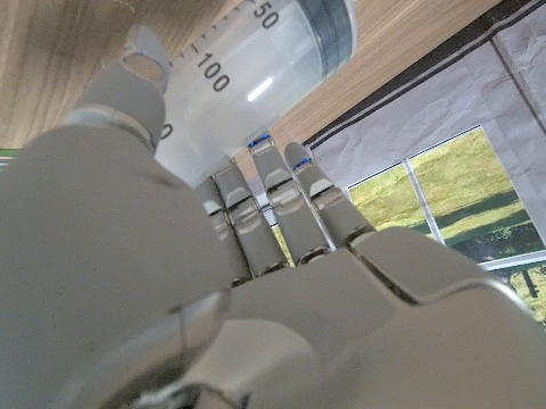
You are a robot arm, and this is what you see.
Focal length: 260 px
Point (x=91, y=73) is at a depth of 21.7 centimeters.
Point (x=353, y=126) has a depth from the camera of 52.7 centimeters.
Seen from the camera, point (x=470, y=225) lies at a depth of 41.0 centimeters.
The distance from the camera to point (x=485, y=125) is 41.1 centimeters.
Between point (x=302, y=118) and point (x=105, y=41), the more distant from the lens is point (x=302, y=118).
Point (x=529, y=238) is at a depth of 37.1 centimeters.
